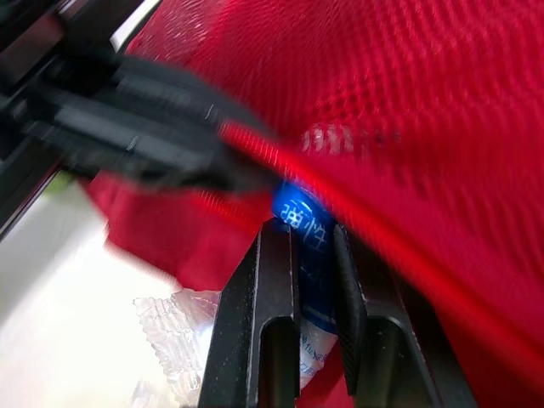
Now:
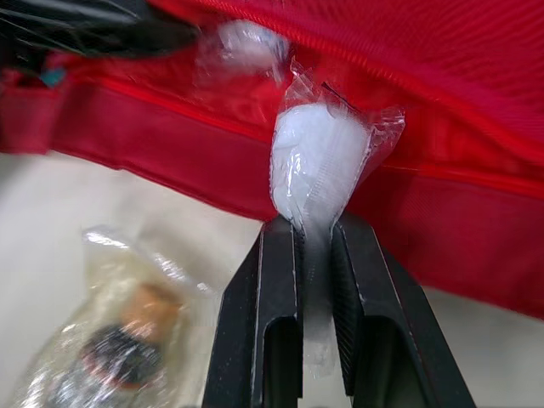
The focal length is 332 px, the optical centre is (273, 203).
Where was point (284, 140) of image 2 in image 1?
moved
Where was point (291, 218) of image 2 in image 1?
moved
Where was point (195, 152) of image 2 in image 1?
hidden
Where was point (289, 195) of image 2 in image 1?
moved
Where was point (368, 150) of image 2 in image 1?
moved
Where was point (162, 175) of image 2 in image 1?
hidden
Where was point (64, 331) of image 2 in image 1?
out of view
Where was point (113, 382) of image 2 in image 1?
out of view
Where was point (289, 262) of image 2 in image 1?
on the gripper
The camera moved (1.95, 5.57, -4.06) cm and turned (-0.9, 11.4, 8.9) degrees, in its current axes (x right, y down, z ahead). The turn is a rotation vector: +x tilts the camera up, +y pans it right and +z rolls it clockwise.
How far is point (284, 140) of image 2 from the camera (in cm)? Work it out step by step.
In image 1: it moved, so can't triangulate
Estimated depth ≈ 8.8 cm
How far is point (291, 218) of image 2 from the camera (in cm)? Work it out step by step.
In image 1: it moved, so can't triangulate
Estimated depth ≈ 8.2 cm
